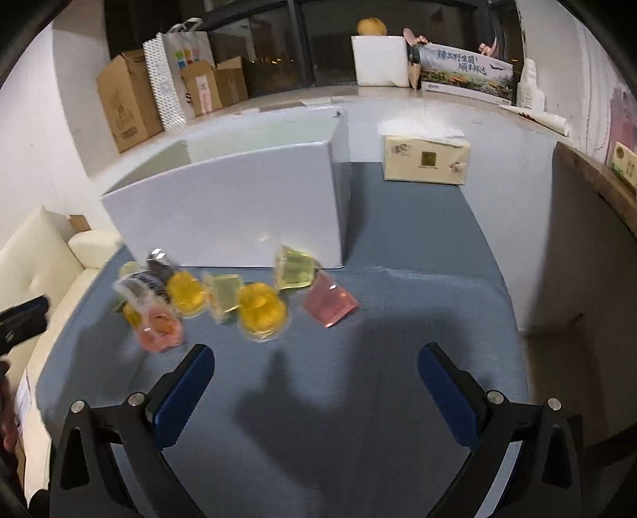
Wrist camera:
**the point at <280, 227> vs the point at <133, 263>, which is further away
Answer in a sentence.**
Between the point at <133, 263> and the point at <280, 227>, the one that lies farther from the camera is the point at <133, 263>.

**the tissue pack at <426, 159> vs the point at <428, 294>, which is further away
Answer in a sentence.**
Between the point at <428, 294> and the tissue pack at <426, 159>, the one that lies farther from the camera is the tissue pack at <426, 159>.

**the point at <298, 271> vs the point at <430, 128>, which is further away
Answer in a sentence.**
Between the point at <430, 128> and the point at <298, 271>, the one that lies farther from the camera is the point at <430, 128>.

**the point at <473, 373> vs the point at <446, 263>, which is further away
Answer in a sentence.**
Between the point at <446, 263> and the point at <473, 373>, the one that lies farther from the camera is the point at <446, 263>.

